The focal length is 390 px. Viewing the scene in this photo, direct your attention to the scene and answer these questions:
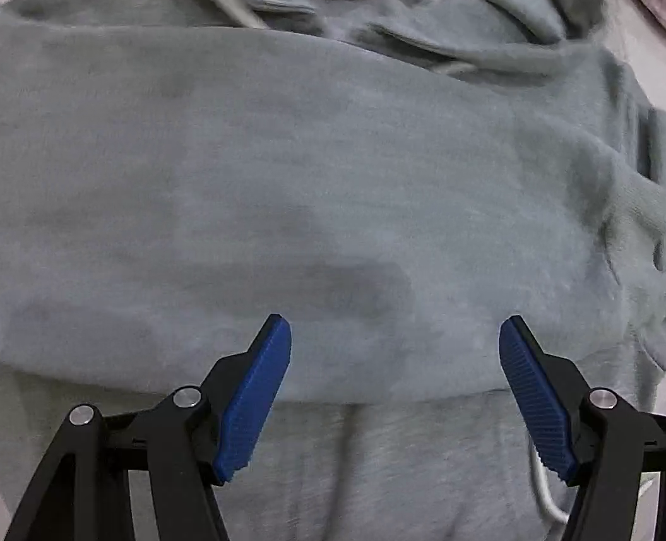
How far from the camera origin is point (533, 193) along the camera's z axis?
0.183 meters

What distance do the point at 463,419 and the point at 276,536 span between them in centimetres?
12.3

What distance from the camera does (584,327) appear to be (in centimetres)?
18.6

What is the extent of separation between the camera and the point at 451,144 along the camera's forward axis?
0.179 m

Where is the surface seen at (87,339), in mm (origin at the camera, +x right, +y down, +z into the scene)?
(-127, 39, 167)

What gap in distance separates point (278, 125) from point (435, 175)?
8.0 cm

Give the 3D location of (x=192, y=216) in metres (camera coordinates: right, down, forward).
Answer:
(-0.066, -0.024, 0.171)

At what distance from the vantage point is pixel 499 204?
0.181 metres

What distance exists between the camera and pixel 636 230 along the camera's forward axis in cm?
18.9

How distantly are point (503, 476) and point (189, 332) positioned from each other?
0.605 feet

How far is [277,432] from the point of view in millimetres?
175

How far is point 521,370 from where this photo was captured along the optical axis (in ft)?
0.313

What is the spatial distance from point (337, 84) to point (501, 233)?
112 mm

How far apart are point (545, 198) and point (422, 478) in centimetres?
16.6

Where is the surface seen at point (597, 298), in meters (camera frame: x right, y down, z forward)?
(0.152, 0.021, 0.187)

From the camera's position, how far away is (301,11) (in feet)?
0.559

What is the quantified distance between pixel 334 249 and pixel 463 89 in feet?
0.354

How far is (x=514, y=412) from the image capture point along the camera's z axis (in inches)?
7.21
